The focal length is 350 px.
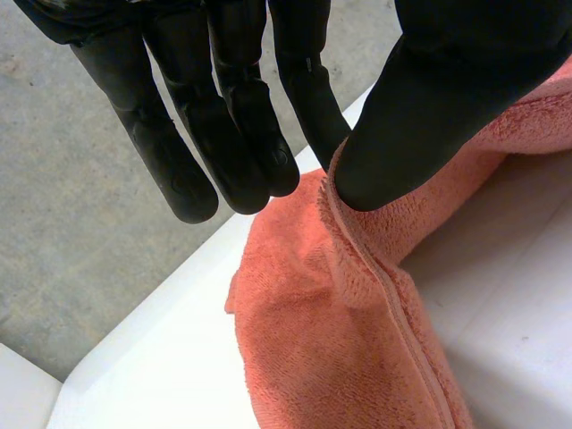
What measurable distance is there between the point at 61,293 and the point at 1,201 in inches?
6.86

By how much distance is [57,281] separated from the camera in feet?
1.935

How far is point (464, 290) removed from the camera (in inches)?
7.93

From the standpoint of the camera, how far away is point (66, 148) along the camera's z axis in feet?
1.874

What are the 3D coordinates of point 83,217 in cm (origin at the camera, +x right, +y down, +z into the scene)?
(-34.6, 0.0, 59.3)

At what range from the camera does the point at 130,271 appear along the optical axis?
2.070 feet

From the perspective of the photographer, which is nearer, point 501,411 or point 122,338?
point 501,411

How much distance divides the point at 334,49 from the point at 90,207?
1.856 ft

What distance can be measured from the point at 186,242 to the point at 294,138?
0.300 meters

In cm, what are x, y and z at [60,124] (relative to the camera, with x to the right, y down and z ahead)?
(-36.7, -15.1, 56.4)

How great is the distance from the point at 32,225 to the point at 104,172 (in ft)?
0.456

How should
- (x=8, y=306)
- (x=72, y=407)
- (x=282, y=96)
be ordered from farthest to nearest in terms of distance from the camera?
(x=282, y=96), (x=8, y=306), (x=72, y=407)

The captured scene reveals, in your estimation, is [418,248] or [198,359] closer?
[418,248]

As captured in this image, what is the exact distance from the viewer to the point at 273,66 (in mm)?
686

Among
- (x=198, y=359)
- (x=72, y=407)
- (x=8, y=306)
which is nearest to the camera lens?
(x=198, y=359)

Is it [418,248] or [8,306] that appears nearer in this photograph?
[418,248]

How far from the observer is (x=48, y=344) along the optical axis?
596 millimetres

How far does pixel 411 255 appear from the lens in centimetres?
25.3

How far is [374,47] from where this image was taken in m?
0.766

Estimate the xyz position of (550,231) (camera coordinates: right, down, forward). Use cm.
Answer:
(14.9, 0.8, 19.6)

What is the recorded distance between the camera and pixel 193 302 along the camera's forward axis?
458mm

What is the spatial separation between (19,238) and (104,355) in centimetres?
23.4

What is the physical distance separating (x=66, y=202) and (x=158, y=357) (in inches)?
13.47
